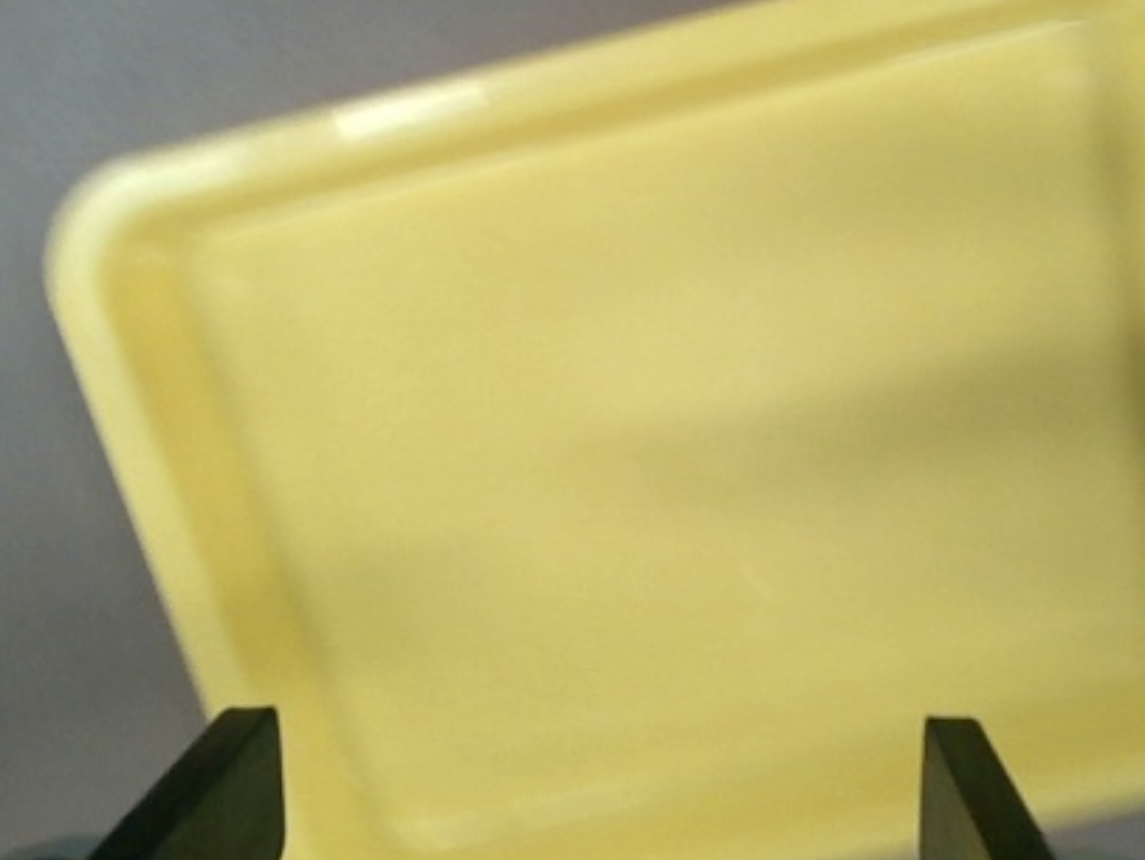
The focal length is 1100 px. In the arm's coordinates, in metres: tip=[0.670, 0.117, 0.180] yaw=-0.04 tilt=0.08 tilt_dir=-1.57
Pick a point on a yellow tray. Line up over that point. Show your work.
Yellow tray: pixel (630, 421)
Spot straight below the gripper: (641, 416)
Offset right in the image ≈ -0.004 m
Offset up in the image ≈ -0.001 m
Image right, in the arm's axes = (cos(yaw), sin(yaw)) = (cos(-0.04), sin(-0.04)) = (0.999, -0.040)
Image up, in the arm's axes = (-sin(yaw), cos(yaw)) = (0.040, 0.999)
Move = offset right × image right + offset up × image up = -0.004 × (0.999, -0.040) + (-0.001) × (0.040, 0.999) = (-0.004, -0.001) m
Target = tip + move = (0.670, 0.117) + (-0.004, -0.001) = (0.666, 0.116) m
Distance to move = √((-0.004)² + (-0.001)²) = 0.004 m
Lined up before the move (within 0.02 m)? 0.004 < 0.02, so yes
